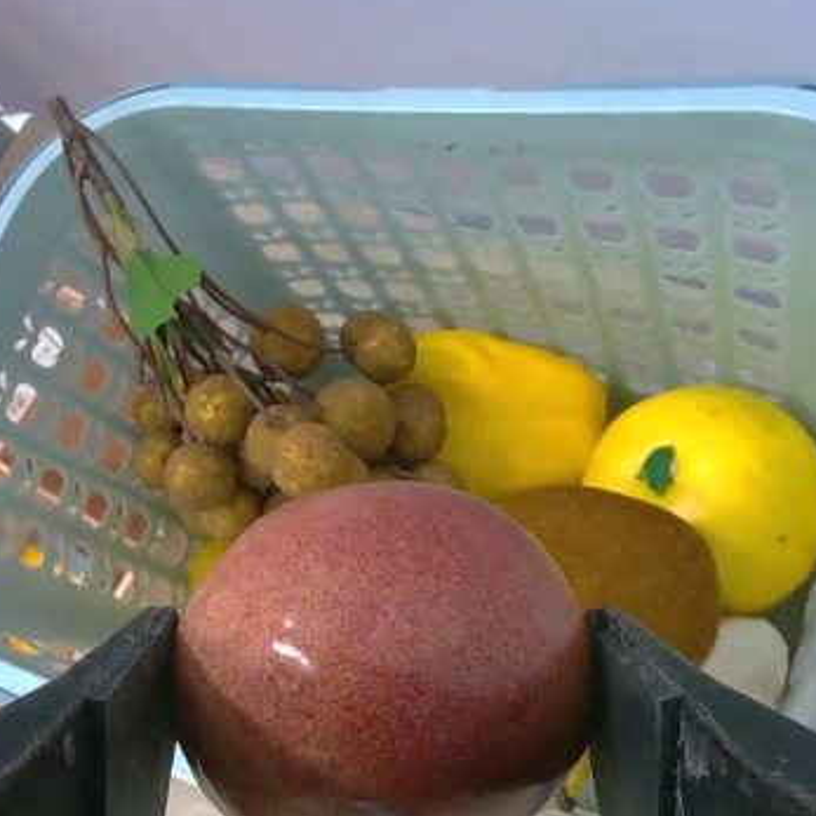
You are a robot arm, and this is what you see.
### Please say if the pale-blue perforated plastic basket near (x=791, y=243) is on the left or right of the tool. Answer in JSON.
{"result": "right"}

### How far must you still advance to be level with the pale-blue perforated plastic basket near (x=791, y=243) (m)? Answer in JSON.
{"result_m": 0.129}

